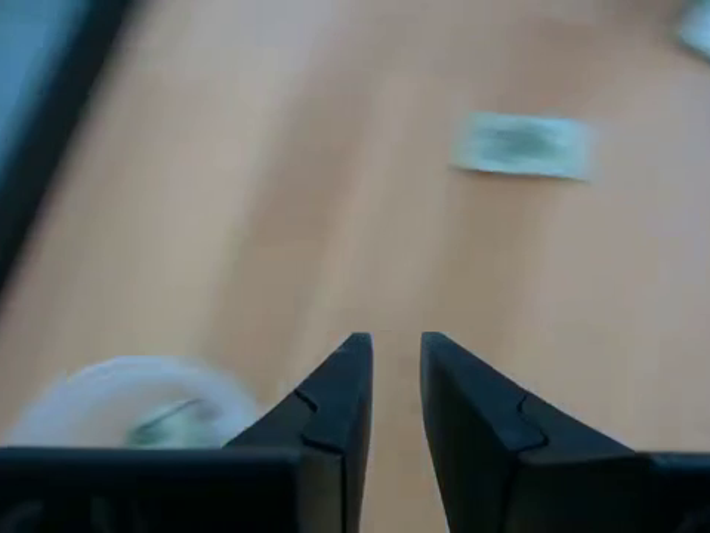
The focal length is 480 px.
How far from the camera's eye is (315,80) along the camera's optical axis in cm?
25.6

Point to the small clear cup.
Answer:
(122, 422)

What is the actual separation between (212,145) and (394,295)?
124 mm

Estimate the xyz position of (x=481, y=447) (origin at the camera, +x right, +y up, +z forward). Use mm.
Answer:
(18, -27, 70)

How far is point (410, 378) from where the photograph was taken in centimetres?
22.1

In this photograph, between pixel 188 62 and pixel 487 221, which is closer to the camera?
pixel 487 221

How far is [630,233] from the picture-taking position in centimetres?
22.8

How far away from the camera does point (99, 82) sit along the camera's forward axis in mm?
264

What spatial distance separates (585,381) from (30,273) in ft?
0.910

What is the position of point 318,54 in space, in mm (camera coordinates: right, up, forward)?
(-20, 115, 259)

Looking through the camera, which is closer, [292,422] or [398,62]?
[292,422]

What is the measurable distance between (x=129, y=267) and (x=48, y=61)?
13.2cm

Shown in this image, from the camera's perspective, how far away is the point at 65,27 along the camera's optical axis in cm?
27.2

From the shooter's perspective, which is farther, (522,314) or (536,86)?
(536,86)

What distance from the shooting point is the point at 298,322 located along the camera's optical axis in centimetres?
23.0

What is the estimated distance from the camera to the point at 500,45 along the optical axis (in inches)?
9.94

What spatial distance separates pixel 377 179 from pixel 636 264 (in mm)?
130

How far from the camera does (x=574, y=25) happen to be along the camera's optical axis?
0.252 meters
